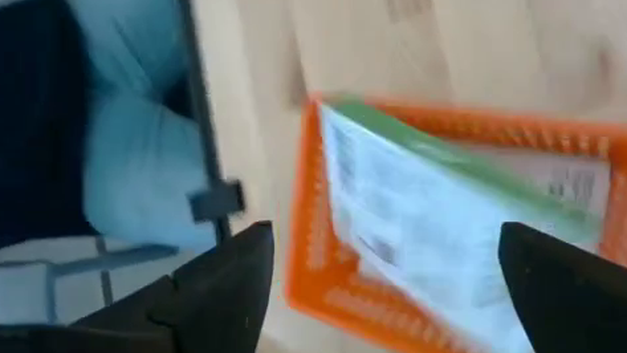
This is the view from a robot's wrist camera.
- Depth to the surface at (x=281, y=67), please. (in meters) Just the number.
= 0.300
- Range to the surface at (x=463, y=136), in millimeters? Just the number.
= 221
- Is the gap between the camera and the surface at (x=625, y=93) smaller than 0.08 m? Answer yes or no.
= No
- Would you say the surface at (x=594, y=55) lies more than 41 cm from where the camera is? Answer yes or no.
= No
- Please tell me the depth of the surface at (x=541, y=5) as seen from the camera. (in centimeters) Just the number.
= 20.3
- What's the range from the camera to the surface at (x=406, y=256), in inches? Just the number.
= 8.2
